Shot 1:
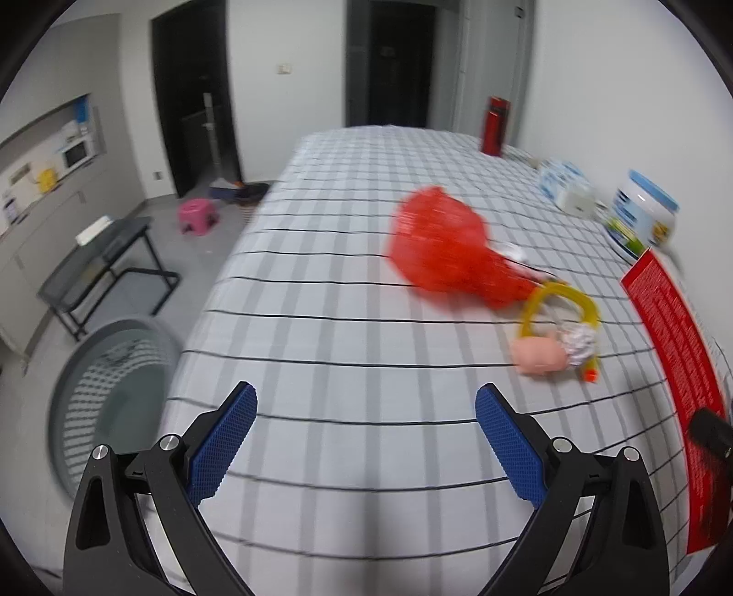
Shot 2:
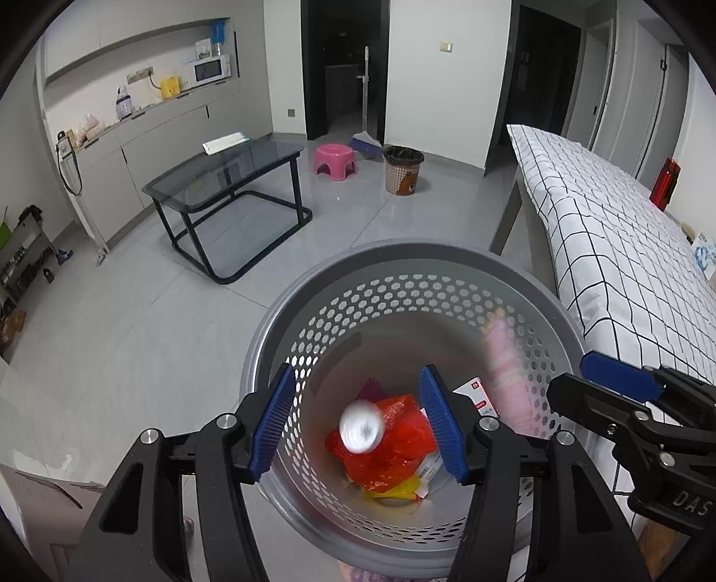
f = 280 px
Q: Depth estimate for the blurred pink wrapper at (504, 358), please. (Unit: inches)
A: about 10 inches
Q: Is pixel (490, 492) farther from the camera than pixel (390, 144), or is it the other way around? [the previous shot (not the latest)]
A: pixel (390, 144)
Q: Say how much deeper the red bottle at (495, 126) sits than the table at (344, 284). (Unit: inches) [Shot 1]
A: about 14 inches
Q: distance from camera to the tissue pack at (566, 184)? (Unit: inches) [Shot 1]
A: about 16 inches
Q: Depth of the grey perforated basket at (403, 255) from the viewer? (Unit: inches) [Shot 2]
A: about 10 inches
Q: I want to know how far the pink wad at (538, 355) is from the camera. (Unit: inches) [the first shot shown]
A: about 7 inches
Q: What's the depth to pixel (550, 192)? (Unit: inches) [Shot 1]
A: about 19 inches
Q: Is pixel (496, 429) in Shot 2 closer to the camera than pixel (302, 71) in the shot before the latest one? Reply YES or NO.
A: YES
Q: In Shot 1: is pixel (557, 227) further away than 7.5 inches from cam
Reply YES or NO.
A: YES
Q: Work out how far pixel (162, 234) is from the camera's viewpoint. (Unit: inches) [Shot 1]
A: about 69 inches
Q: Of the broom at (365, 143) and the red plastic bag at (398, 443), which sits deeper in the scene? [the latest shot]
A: the broom
